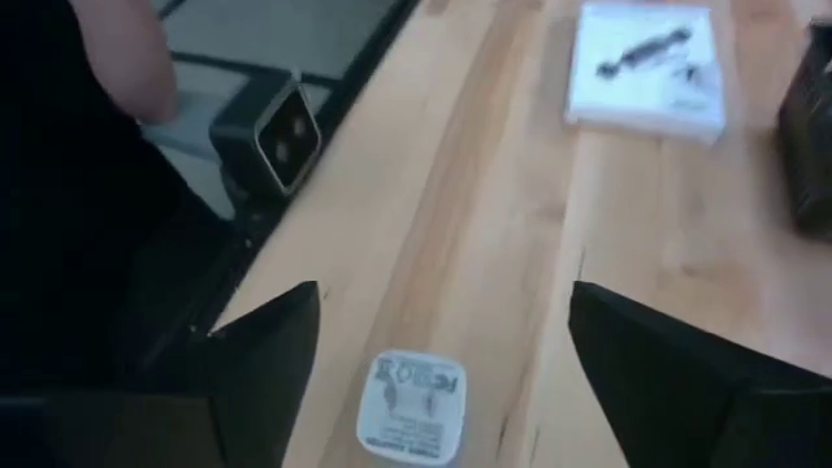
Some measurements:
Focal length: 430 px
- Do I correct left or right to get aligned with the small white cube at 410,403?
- left
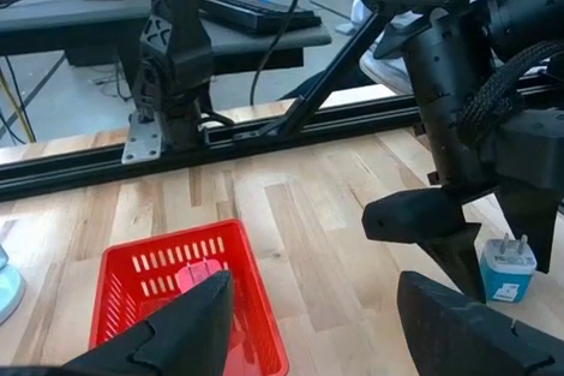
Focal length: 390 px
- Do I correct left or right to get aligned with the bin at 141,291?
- left
